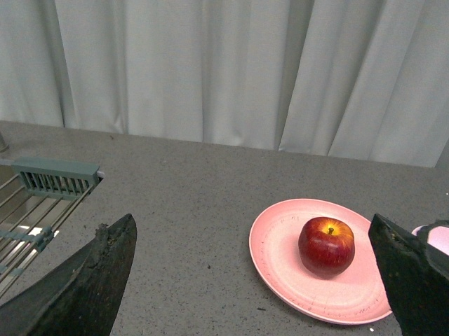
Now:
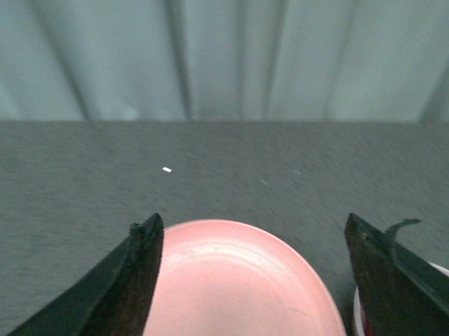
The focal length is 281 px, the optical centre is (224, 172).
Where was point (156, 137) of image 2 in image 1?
[255, 157]
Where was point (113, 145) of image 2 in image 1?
[228, 158]
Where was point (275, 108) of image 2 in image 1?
[335, 148]
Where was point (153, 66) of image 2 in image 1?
[263, 112]
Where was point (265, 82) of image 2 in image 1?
[332, 130]
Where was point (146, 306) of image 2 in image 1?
on the gripper
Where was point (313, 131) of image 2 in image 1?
[360, 165]
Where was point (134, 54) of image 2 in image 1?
[253, 104]
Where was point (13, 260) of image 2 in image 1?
[188, 211]
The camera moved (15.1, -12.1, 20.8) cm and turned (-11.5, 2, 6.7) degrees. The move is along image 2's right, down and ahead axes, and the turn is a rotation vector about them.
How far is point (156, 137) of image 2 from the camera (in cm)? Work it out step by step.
Same point in image 1: (255, 157)
Lens distortion: small
Without the rotation = (255, 157) rotated by (11.5, -2, -6.7) degrees = (241, 96)
Disparity in x = 241 − 156 = 85 px
Pixels from centre = 241 − 224 = 17 px
Depth = (focal length × move right − pixels from centre × move ahead) / disparity = (281 × 15.1 − 17 × 20.8) / 85 = (4243.1 − 353.6) / 85 = 3889.5 / 85 = 45.8 cm
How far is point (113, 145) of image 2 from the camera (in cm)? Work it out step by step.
Same point in image 1: (228, 158)
Lens distortion: small
Without the rotation = (228, 158) rotated by (11.5, -2, -6.7) degrees = (213, 100)
Disparity in x = 213 − 113 = 100 px
Pixels from centre = 213 − 224 = -11 px
Depth = (focal length × move right − pixels from centre × move ahead) / disparity = (281 × 15.1 − (-11) × 20.8) / 100 = (4243.1 − (-228.8)) / 100 = 4471.9 / 100 = 44.7 cm
